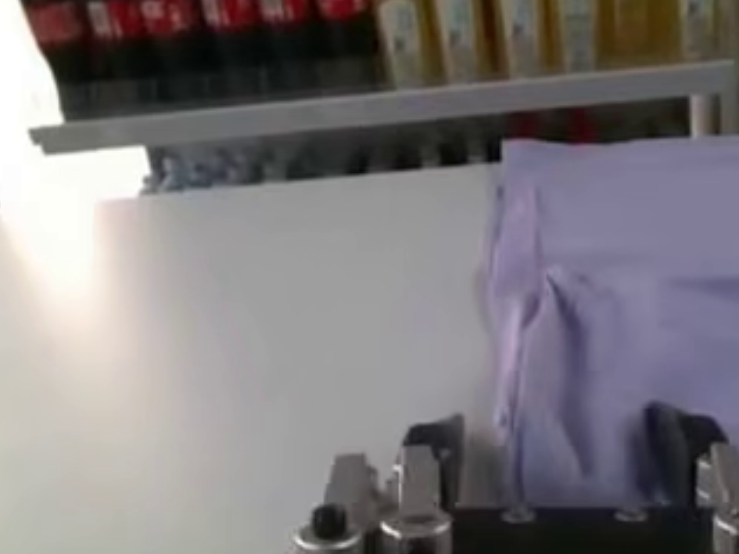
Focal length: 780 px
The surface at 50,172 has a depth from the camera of 178.2 cm.
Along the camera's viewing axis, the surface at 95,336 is 35.8 cm out.
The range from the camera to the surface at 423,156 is 119.7 cm.
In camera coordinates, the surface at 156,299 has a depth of 38.0 cm.
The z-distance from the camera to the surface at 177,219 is 46.8 cm.
